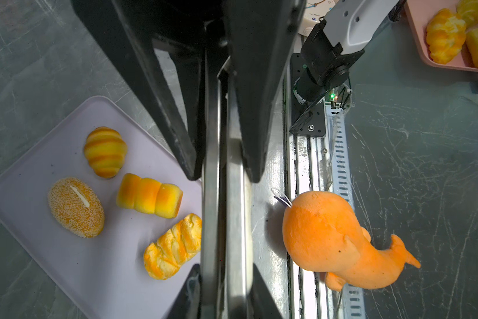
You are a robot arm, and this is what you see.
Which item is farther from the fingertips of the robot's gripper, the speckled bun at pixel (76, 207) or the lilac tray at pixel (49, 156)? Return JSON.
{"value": "lilac tray"}
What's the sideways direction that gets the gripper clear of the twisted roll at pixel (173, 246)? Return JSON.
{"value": "right"}
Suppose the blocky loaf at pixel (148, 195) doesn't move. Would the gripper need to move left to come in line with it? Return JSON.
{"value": true}
